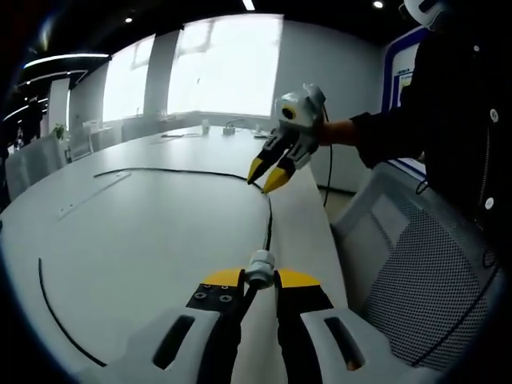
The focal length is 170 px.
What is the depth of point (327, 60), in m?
1.694
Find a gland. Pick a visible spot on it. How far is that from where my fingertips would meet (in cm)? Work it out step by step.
Where the fingertips would meet: pixel (263, 272), depth: about 11.6 cm
Gland: pixel (258, 265), depth: about 11.5 cm
Forward = object depth - fingertip depth = 11.5 - 11.6 = -0.1 cm
Right of the fingertips: about -0.4 cm
Down from the fingertips: about -0.7 cm
Total distance = sqrt(forward^2 + right^2 + down^2) = sqrt((-0.1)^2 + (-0.4)^2 + (-0.7)^2) = 0.8 cm
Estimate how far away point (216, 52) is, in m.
1.940
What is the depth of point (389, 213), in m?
0.212
